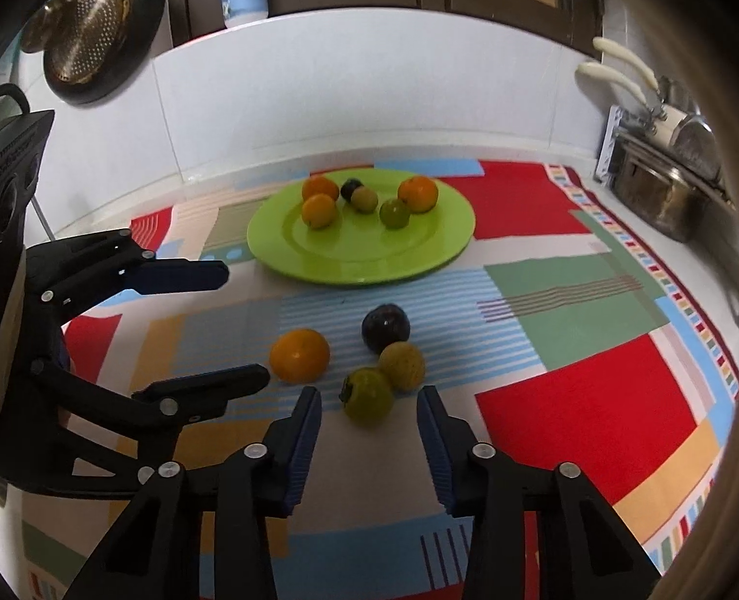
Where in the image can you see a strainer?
[89, 36]

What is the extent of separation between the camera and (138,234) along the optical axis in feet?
1.071

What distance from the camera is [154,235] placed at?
0.326 metres

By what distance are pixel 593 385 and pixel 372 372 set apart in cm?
15.0

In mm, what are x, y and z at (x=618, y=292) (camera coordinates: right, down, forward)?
(239, -10, 214)

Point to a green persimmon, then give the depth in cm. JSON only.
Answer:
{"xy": [369, 396], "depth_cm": 14.1}

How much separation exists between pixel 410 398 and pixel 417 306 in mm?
73

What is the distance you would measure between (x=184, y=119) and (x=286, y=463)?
0.429 meters

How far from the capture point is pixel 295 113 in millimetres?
330

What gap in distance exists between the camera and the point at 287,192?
324mm

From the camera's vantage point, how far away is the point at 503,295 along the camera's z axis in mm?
218

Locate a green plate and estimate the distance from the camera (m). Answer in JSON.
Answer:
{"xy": [427, 255], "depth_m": 0.230}

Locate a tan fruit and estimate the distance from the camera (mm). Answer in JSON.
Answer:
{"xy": [402, 365], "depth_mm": 155}

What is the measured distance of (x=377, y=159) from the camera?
381 millimetres

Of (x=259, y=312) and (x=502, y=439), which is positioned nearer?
(x=502, y=439)

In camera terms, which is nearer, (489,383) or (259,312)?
(489,383)

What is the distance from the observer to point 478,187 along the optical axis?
0.356m

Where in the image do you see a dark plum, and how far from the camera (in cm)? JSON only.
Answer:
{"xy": [385, 327], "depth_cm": 17.3}

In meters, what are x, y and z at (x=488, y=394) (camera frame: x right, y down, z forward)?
(0.070, 0.055, 0.160)

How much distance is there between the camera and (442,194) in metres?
0.305

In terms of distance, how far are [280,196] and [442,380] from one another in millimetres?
266
